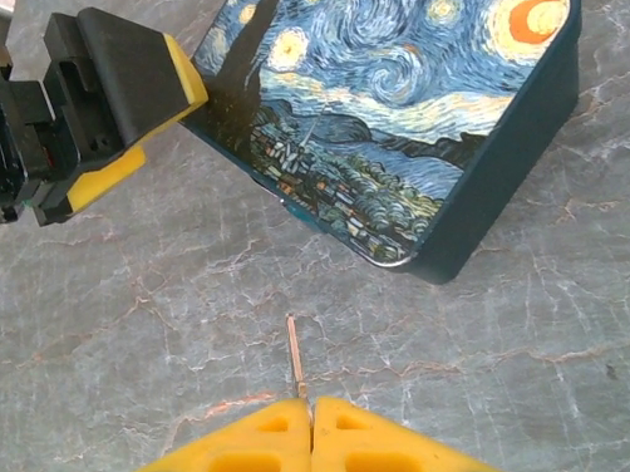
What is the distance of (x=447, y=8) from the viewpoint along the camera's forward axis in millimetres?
202

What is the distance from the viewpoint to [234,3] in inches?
10.41

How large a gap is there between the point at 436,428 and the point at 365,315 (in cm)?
6.8

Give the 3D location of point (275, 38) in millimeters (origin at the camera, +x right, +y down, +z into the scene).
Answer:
(-20, -99, 245)

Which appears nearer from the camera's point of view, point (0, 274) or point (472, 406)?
point (472, 406)

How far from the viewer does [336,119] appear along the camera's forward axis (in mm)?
218

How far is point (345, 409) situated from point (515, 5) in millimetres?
173

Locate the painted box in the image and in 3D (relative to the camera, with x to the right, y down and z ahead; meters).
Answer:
(390, 104), at (0.032, -0.055, 0.206)

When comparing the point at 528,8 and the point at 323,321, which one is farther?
the point at 323,321

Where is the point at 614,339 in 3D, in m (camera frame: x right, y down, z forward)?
(0.132, 0.046, 0.214)

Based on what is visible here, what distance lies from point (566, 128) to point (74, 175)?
0.230 meters

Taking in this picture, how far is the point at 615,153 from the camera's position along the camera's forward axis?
229 millimetres

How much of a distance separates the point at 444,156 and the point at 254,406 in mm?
191

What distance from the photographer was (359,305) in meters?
0.276

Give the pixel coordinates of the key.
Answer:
[295,353]

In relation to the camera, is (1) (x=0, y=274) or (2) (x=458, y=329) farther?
(1) (x=0, y=274)

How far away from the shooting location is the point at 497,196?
0.227 metres

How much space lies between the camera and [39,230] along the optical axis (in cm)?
43.9

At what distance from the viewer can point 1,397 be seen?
417mm
